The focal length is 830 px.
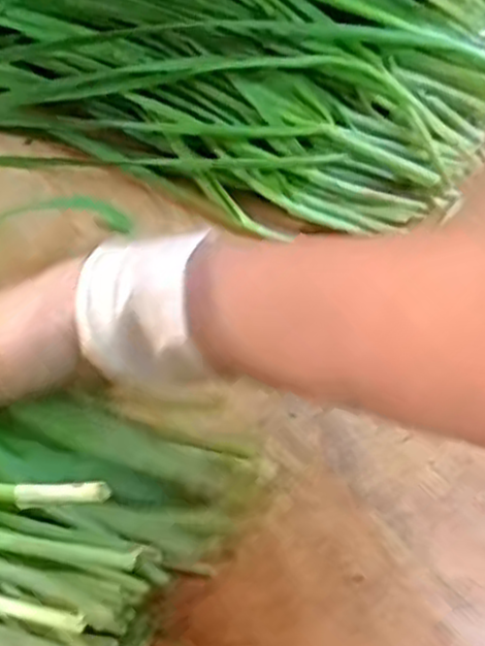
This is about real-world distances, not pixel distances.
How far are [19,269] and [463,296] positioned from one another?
286 mm

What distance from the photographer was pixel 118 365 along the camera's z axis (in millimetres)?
285

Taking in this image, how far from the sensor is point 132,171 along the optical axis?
0.496 meters

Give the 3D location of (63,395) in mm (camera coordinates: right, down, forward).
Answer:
(-73, 30, 329)

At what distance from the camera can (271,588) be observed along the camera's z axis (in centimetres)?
37.1

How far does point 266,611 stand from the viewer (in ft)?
1.199

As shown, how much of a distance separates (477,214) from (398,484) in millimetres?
185

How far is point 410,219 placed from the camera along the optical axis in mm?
481

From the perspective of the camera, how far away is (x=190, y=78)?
48.7 centimetres

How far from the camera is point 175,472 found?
32.0 centimetres

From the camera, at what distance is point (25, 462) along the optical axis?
0.315 m

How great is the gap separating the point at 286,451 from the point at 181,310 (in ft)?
0.506

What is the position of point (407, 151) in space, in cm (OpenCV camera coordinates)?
(9.0, -9.3, 48.9)

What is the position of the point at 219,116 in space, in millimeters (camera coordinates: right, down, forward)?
(-15, -114, 486)

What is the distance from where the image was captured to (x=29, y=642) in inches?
9.86

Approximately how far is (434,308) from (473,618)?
0.637ft
